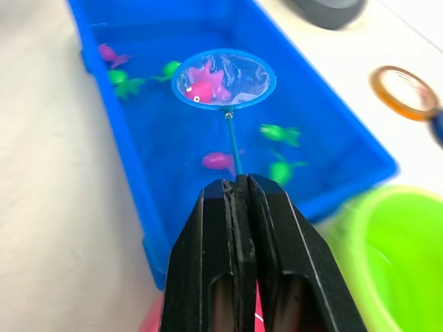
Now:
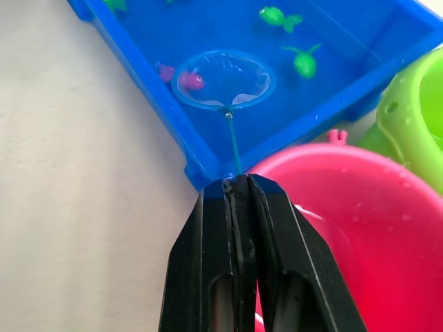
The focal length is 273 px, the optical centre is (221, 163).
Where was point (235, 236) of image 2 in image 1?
on the gripper
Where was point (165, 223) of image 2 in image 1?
[83, 277]
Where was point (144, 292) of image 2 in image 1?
out of view
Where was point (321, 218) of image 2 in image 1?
hidden
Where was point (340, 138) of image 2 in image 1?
hidden
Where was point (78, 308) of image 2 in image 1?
out of view
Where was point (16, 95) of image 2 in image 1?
out of view
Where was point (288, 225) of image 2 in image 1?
on the gripper
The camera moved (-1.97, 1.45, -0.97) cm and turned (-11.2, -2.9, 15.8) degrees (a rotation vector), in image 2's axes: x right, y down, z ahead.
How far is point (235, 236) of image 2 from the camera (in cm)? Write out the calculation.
Match in image 1: it moves with the camera, so can't triangulate
Depth ≈ 6.5 cm
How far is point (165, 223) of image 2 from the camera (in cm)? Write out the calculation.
Match in image 1: (83, 277)
Lens distortion: small
Corrected for the turn = (83, 277) rotated by (11.2, 2.9, -15.8) degrees = (134, 245)
Disparity in x = 134 − 165 = -31 px
Pixels from centre = 134 − 221 = -87 px
Depth = (focal length × move right − pixels from centre × move ahead) ÷ disparity = (273 × (-1.97) − (-87) × (-0.97)) ÷ (-31) = (-537.81 − 84.39) ÷ (-31) = -622.2 ÷ (-31) = 20.1 cm
